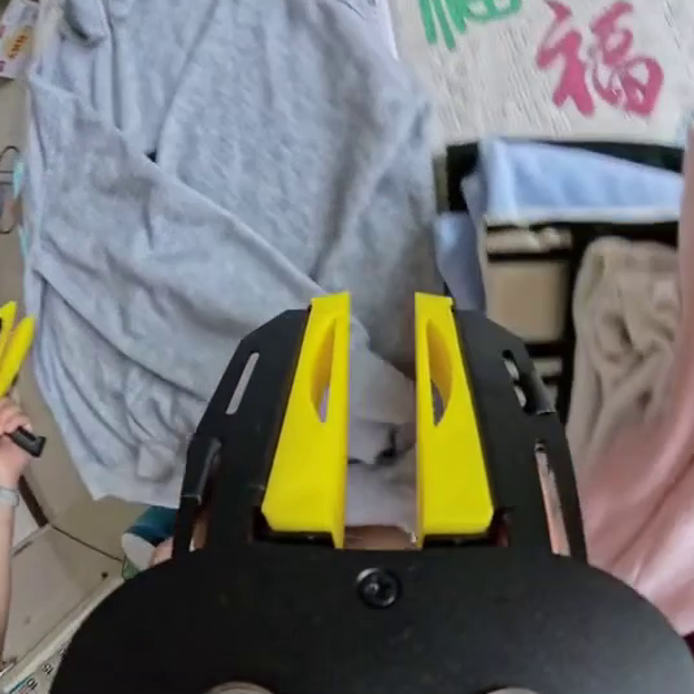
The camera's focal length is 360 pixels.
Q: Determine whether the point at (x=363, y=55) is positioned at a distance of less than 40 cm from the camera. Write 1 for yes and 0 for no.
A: 1
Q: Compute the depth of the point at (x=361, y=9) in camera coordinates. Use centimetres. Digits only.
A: 22.6
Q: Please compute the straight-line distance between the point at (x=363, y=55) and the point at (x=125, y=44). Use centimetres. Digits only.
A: 31.4
